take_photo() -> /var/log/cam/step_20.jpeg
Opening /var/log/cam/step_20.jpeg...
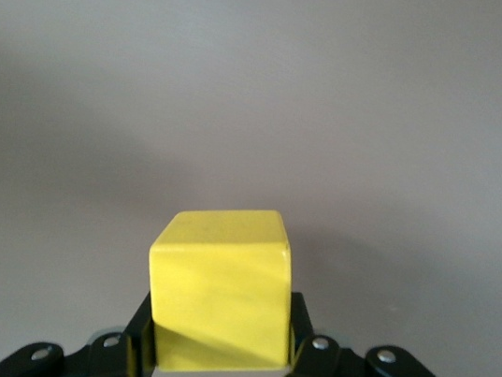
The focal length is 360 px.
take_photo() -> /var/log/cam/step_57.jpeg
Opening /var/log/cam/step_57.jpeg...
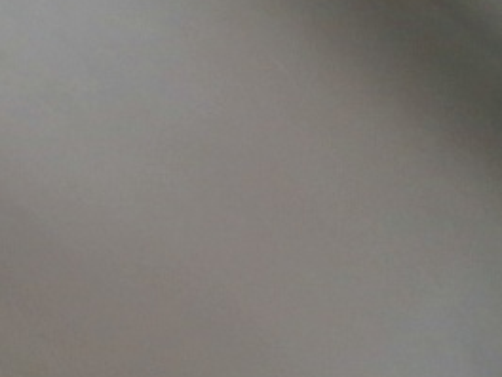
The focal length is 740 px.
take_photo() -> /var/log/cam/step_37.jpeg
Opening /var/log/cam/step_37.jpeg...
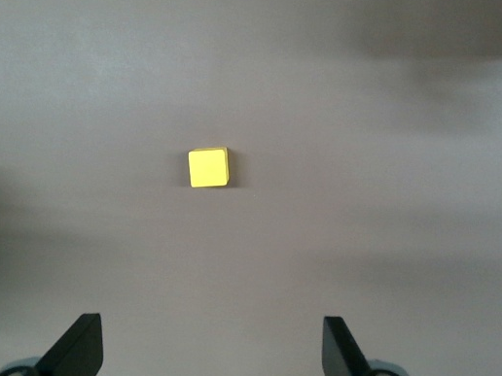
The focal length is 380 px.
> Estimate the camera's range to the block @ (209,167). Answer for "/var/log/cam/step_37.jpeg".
20.2 inches
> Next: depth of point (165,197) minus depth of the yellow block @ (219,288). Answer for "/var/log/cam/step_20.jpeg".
6.9 inches
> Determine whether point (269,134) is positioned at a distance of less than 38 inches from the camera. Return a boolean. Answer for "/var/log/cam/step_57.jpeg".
true
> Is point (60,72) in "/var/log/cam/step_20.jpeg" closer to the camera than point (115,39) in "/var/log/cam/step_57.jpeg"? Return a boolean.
true
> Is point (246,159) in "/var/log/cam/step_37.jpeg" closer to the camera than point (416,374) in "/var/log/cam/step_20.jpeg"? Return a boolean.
false
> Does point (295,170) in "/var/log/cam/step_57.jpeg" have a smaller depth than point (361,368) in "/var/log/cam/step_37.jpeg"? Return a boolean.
false
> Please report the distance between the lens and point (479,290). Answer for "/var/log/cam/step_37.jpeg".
22.6 inches
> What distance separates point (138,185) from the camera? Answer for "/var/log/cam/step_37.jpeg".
22.6 inches
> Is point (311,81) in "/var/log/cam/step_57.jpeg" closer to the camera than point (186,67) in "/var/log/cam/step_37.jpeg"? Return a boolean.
false
